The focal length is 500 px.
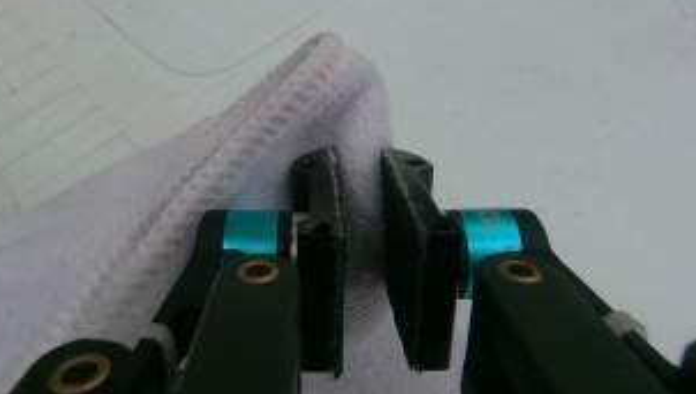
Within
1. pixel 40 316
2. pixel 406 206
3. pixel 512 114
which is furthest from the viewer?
pixel 512 114

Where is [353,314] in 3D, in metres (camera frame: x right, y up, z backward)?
(0.001, -0.027, -0.115)

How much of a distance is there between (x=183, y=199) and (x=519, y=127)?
0.455 ft

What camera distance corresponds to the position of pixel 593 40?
225 millimetres

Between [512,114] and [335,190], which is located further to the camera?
[512,114]

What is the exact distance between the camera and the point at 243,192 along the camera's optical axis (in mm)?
116

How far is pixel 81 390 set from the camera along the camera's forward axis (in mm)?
51

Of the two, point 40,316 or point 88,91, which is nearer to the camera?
point 40,316

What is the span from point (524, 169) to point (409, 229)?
0.12 m

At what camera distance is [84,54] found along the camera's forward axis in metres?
0.22

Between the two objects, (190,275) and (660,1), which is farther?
(660,1)

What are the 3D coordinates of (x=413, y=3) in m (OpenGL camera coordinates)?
(0.031, 0.093, -0.239)

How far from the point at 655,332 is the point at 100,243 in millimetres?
176

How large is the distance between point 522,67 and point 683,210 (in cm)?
8.0

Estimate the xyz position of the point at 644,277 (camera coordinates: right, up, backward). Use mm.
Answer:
(93, -25, -168)

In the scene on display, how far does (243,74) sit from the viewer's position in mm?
214

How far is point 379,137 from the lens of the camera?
137 millimetres

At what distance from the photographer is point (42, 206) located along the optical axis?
17.8 cm

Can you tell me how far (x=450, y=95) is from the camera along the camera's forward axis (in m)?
0.21

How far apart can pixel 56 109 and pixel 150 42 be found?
53mm

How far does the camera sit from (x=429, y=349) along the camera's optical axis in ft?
0.28

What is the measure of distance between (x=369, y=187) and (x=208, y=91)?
0.12 metres

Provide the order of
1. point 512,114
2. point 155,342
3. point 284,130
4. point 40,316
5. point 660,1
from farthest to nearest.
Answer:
point 660,1 → point 512,114 → point 40,316 → point 284,130 → point 155,342
